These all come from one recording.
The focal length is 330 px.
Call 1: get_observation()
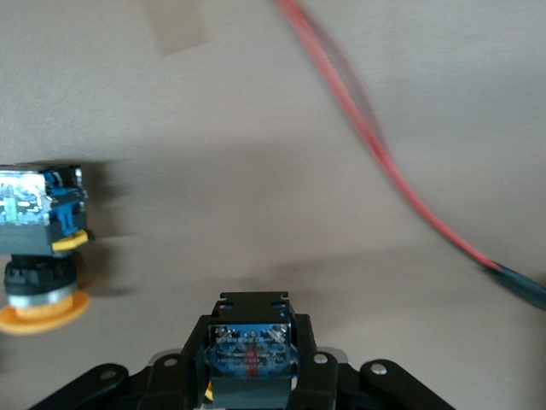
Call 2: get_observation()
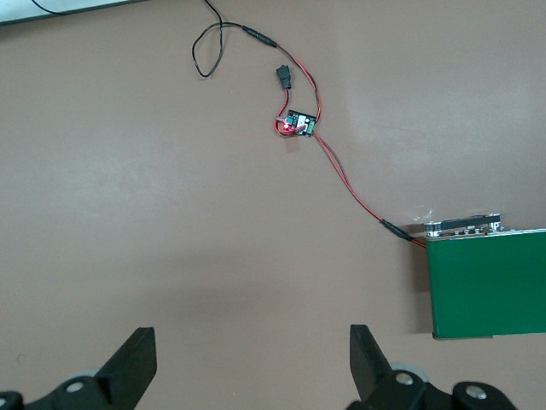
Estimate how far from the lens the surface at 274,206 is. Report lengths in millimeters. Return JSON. {"result_mm": 582}
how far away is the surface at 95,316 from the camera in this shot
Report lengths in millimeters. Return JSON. {"result_mm": 635}
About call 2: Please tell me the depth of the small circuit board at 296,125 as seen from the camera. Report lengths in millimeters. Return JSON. {"result_mm": 559}
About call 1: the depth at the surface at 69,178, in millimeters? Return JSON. {"result_mm": 160}
